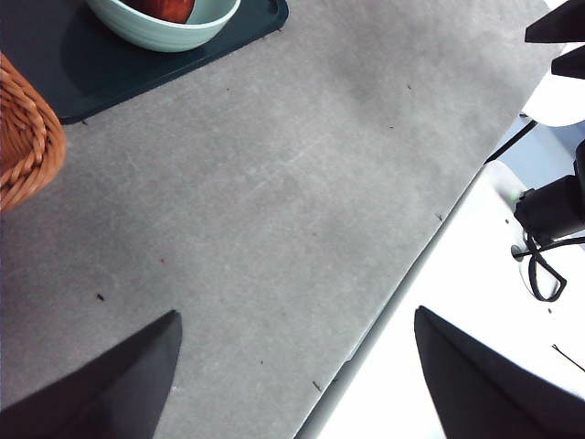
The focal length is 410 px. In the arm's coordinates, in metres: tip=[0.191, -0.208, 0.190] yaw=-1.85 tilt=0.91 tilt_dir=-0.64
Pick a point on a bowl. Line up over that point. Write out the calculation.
Bowl: pixel (144, 31)
Where the gripper would land: (188, 382)
Offset right in the image ≈ -0.068 m
Offset up in the image ≈ 0.225 m
Image right, in the arm's axes = (cos(yaw), sin(yaw)) = (cos(-1.85), sin(-1.85)) = (-0.276, -0.961)
Image up, in the arm's axes = (-sin(yaw), cos(yaw)) = (0.961, -0.276)
Move = offset right × image right + offset up × image up = -0.068 × (-0.276, -0.961) + 0.225 × (0.961, -0.276) = (0.235, 0.003) m
Target = tip + move = (0.191, -0.208) + (0.235, 0.003) = (0.426, -0.205) m
Length of the move = √(0.235² + 0.003²) = 0.235 m
Already lined up (within 0.02 m)? 0.235 ≥ 0.02, so no
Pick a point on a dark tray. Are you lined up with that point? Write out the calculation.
Dark tray: pixel (84, 69)
Where the gripper would land: (188, 382)
Offset right in the image ≈ -0.102 m
Offset up in the image ≈ 0.205 m
Image right, in the arm's axes = (cos(yaw), sin(yaw)) = (cos(-1.85), sin(-1.85)) = (-0.276, -0.961)
Image up, in the arm's axes = (-sin(yaw), cos(yaw)) = (0.961, -0.276)
Move = offset right × image right + offset up × image up = -0.102 × (-0.276, -0.961) + 0.205 × (0.961, -0.276) = (0.225, 0.041) m
Target = tip + move = (0.191, -0.208) + (0.225, 0.041) = (0.416, -0.167) m
Length of the move = √(0.225² + 0.041²) = 0.229 m
Lined up (within 0.02 m)? 0.229 ≥ 0.02, so no
